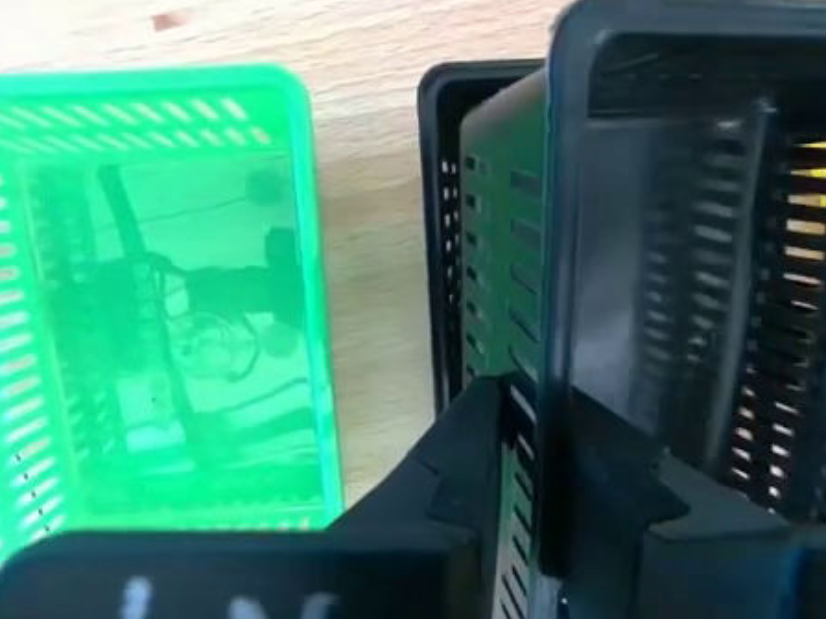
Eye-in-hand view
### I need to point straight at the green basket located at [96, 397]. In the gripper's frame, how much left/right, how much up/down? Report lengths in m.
Go 0.138 metres left and 0.047 metres down.

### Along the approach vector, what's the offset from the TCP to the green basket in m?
Something like 0.089 metres.

